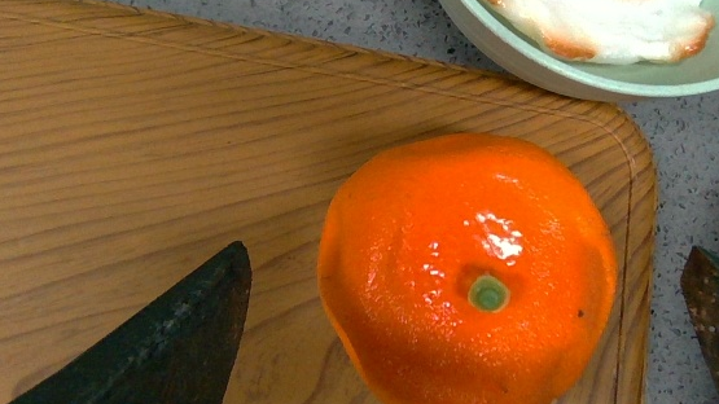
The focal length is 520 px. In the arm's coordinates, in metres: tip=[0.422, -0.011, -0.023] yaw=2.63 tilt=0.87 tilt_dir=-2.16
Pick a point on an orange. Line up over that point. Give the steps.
Orange: at (469, 271)
Where the gripper would land: (456, 280)
Offset right in the image ≈ 0.002 m
Offset up in the image ≈ 0.002 m
Image right, in the arm's axes = (cos(yaw), sin(yaw)) = (cos(2.63), sin(2.63)) = (-0.872, 0.490)
Image up, in the arm's axes = (-sin(yaw), cos(yaw)) = (-0.490, -0.872)
Move = offset right · image right + offset up · image up = 0.002 · (-0.872, 0.490) + 0.002 · (-0.490, -0.872) = (-0.003, -0.001) m
Goal = tip + move = (0.422, -0.011) + (-0.003, -0.001) = (0.419, -0.012) m
Distance to move = √((-0.003)² + (-0.001)²) = 0.003 m
Already lined up (within 0.02 m)? 0.003 < 0.02, so yes
